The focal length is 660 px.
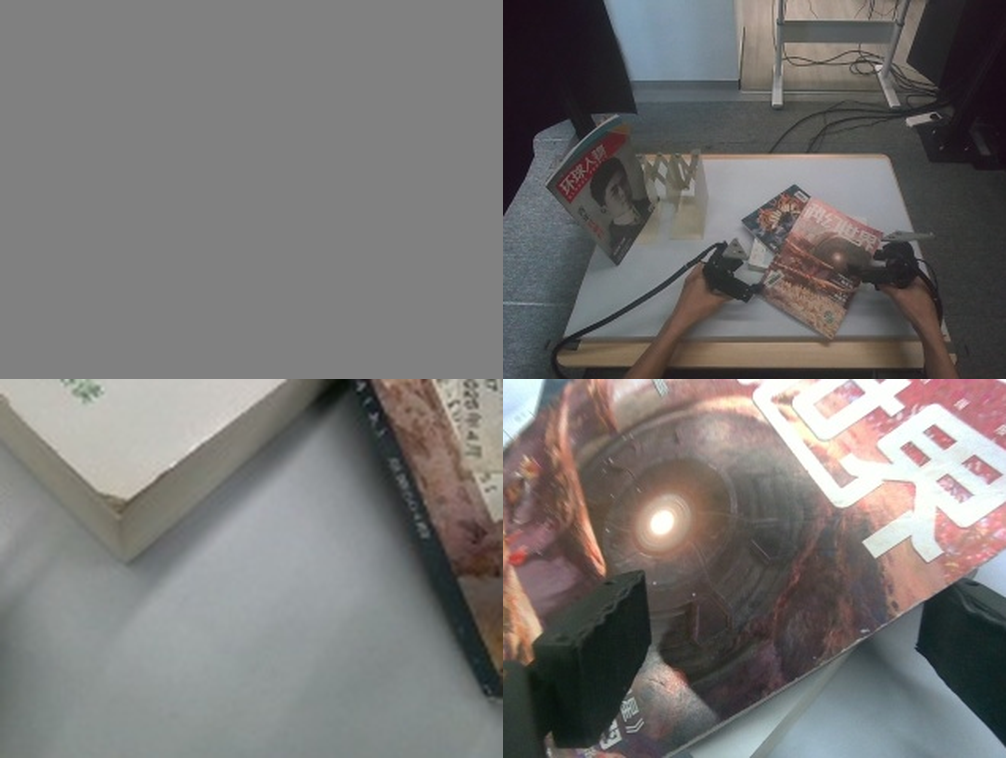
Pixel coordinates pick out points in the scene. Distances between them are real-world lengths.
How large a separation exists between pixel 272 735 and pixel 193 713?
1.2 cm

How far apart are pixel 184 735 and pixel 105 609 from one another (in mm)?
23

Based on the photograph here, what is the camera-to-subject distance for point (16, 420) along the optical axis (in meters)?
0.094

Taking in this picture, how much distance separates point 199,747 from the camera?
98mm

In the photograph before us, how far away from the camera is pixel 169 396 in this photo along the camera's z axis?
0.096 m

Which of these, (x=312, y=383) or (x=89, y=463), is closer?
(x=89, y=463)

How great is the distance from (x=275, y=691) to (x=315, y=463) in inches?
1.61

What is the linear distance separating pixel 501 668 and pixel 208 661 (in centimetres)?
4.4

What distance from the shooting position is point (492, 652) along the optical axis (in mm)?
102

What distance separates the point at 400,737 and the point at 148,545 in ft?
0.160

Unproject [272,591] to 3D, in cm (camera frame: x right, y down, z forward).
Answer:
(0.3, 0.4, 10.8)

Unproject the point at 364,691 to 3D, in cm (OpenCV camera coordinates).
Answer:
(1.7, 1.9, 10.4)

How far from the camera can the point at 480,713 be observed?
106 millimetres

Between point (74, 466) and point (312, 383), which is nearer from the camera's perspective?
point (74, 466)

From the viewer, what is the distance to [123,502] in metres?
0.089

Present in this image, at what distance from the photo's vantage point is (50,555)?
104 millimetres

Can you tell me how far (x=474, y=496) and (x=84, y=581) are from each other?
0.062 metres

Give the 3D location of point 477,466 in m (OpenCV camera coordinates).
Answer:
(0.035, -0.016, 0.104)

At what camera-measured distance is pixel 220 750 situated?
0.322 ft

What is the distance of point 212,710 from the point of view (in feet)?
0.328
